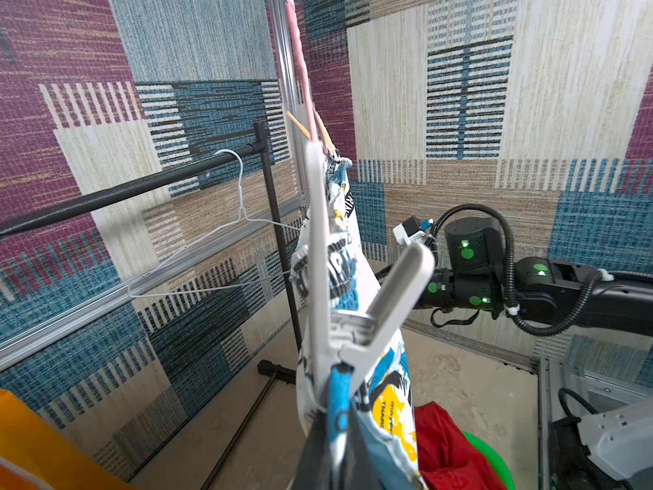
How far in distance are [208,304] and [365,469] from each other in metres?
0.76

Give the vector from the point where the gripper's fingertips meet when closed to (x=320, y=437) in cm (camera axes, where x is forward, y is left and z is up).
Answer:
(-2.3, 0.6, 0.1)

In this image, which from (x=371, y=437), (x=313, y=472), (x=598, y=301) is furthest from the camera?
(x=598, y=301)

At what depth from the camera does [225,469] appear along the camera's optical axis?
58.0 cm

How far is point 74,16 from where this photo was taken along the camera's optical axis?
42.7 centimetres

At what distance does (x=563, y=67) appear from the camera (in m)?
0.49

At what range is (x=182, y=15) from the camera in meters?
0.55

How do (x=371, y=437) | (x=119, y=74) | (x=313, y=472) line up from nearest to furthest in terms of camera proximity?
(x=313, y=472), (x=371, y=437), (x=119, y=74)

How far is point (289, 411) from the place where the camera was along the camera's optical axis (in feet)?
2.17

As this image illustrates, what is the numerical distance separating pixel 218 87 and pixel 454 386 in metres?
0.87

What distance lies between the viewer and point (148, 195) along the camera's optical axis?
57.8cm

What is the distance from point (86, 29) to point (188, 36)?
179mm

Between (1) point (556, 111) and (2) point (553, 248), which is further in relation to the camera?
(2) point (553, 248)

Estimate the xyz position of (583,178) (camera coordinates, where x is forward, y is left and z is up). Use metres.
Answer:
(0.532, -0.525, 0.127)

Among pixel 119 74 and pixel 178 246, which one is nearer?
pixel 119 74

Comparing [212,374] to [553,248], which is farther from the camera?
[212,374]

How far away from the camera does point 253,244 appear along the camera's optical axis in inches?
32.72

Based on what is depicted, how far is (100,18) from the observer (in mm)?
452

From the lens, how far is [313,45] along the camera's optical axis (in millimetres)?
761

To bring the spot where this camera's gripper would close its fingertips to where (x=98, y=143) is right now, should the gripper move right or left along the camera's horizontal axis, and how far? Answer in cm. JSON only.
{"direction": "left", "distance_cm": 39.8}

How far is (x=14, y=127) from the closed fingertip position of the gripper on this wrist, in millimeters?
586

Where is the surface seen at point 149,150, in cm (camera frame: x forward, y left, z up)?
(55.6, 34.8, 17.6)

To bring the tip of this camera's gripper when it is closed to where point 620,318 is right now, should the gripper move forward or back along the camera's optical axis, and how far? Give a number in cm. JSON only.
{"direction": "forward", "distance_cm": 21.2}

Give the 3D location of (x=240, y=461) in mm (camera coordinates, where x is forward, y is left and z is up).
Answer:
(588, 177, -420)

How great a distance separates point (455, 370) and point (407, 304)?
0.74 metres

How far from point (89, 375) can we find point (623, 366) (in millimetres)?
1148

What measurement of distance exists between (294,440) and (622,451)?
1.813ft
